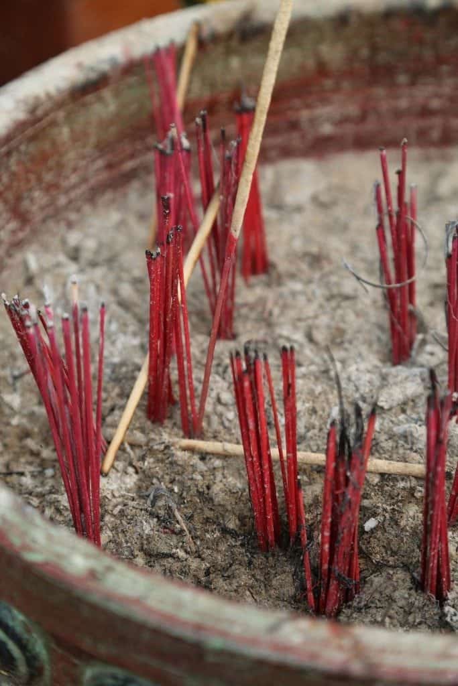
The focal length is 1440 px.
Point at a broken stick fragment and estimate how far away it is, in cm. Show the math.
Location: (302, 457)
Edges: (176, 445), (423, 471)
Span in pixels = √((423 - 176)² + (471 - 445)²) = 248 px
Real span ≈ 10.0 cm
Depth = focal length × real span / span in pixels = 1440 × 10.0 / 248 = 58.1 cm
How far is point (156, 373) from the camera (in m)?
0.603
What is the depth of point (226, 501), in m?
0.586
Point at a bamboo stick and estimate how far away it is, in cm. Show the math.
Location: (145, 366)
Edges: (104, 475), (217, 187)
Span in pixels = √((217 - 104)² + (475 - 187)²) = 309 px
Real span ≈ 13.2 cm
Depth = focal length × real span / span in pixels = 1440 × 13.2 / 309 = 61.5 cm
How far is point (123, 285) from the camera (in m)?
0.714
